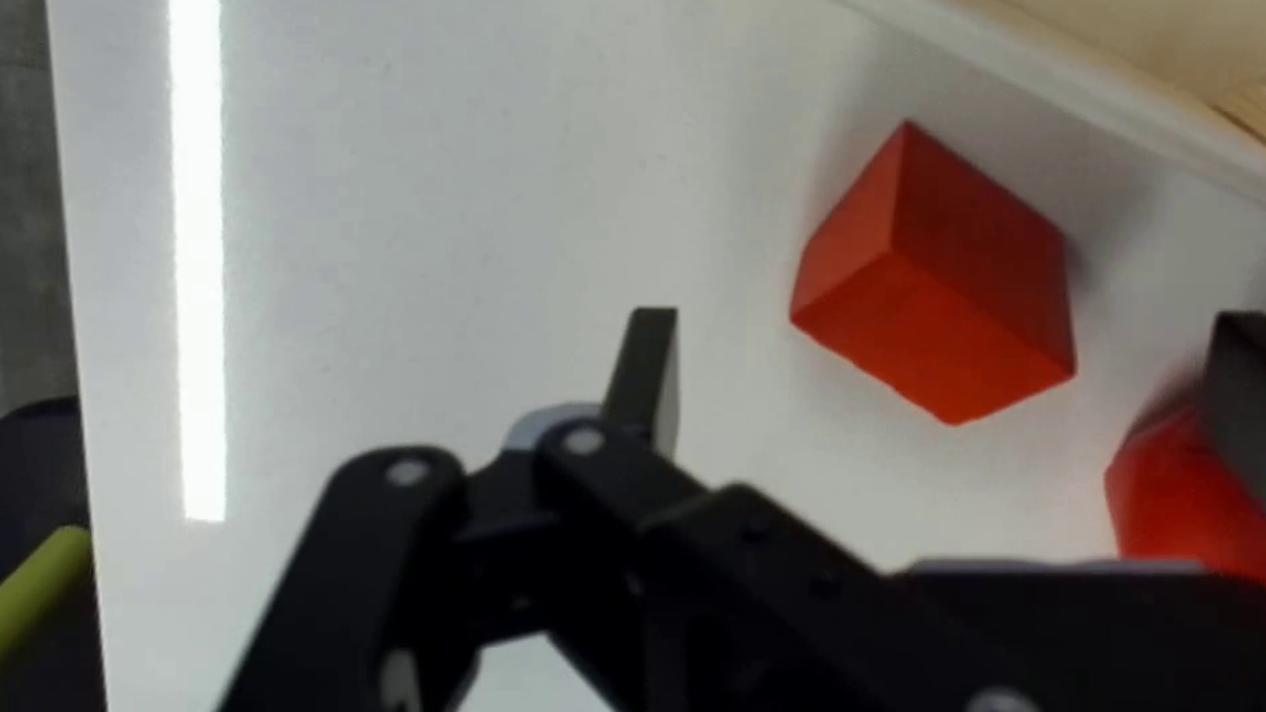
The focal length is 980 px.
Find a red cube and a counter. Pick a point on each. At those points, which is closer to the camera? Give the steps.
Red cube: at (935, 276), depth ≈ 15.5 cm
Counter: at (424, 189), depth ≈ 19.3 cm
Comparison: 15.5 < 19.3
Answer: red cube
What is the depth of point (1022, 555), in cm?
22.3
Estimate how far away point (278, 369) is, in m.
0.21
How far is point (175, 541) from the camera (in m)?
0.23
